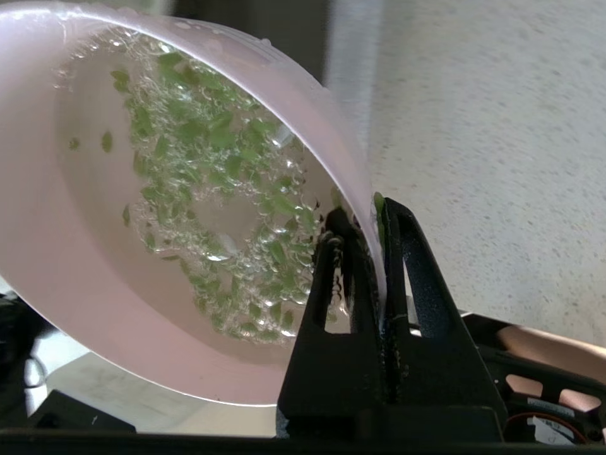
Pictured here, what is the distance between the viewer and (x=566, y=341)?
0.38 meters

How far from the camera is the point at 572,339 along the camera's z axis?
37.2 centimetres

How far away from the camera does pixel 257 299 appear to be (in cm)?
15.6

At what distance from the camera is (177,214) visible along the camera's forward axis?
15.6 cm

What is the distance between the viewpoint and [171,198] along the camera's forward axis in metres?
0.15

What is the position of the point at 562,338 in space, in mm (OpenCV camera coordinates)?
(251, 107, 375)

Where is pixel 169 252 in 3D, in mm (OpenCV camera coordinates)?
(-52, 10, 162)

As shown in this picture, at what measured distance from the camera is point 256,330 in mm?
161

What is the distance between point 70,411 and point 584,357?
0.45 meters

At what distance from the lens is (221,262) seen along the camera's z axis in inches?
6.14

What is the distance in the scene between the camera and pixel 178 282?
6.44 inches

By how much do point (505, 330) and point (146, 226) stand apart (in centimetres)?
36.7

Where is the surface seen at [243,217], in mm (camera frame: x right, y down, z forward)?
(-22, -4, 149)

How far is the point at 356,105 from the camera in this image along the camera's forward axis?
353mm
